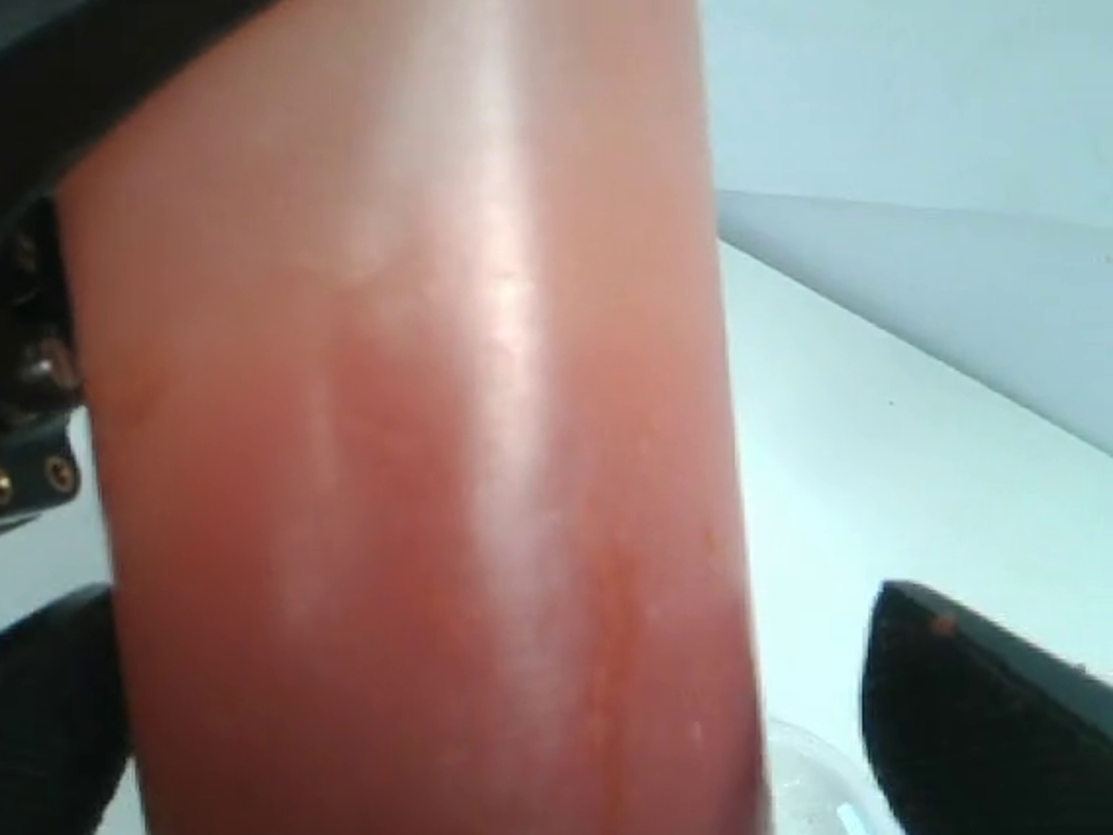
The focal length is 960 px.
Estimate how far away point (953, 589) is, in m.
0.32
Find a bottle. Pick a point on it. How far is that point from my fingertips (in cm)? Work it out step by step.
Where the fingertips would meet: pixel (499, 701), depth ≈ 12.0 cm
Bottle: pixel (392, 259), depth ≈ 7.6 cm
Forward = object depth - fingertip depth = 7.6 - 12.0 = -4.4 cm
Right of the fingertips ≈ -0.9 cm
Down from the fingertips ≈ -4.7 cm
Total distance = sqrt(forward^2 + right^2 + down^2) = sqrt((-4.4)^2 + (-0.9)^2 + (-4.7)^2) = 6.5 cm
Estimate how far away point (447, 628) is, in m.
0.08
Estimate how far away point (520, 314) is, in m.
0.08
